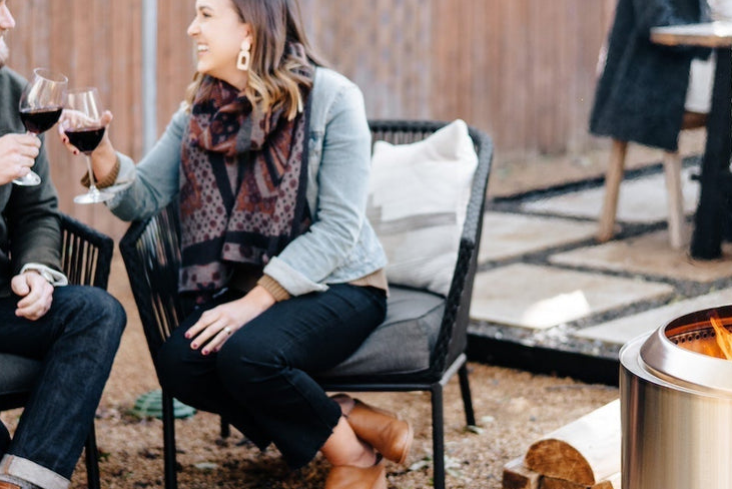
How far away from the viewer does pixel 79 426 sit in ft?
10.6

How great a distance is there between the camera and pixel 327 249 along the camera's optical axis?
3385 millimetres

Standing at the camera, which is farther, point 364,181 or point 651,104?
point 651,104

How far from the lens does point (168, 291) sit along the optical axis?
3.60 m

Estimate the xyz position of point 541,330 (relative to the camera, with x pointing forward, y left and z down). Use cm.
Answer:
(471, -51, 25)

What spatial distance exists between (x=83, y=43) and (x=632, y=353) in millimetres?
3442

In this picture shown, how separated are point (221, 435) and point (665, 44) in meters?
2.44

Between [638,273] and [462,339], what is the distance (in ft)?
6.30

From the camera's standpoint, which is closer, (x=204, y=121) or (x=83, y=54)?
(x=204, y=121)

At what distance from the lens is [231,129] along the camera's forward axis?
3460mm

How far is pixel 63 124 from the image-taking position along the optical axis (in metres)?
3.11

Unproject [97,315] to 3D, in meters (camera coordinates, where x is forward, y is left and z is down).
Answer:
(3.27, 0.54, 0.14)

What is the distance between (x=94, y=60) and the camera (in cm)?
585

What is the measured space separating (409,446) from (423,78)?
4071mm

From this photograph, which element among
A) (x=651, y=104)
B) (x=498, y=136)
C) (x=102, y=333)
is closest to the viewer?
(x=102, y=333)

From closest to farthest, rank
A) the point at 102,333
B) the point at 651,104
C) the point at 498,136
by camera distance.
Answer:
the point at 102,333 < the point at 651,104 < the point at 498,136

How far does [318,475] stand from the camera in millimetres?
3731

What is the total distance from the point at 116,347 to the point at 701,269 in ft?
9.01

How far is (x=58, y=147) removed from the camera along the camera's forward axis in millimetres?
5728

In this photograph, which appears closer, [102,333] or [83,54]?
[102,333]

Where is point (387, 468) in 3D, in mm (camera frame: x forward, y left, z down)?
(3777, -50, 525)

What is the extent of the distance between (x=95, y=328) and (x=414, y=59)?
4.36 meters

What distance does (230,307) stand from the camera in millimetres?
3323
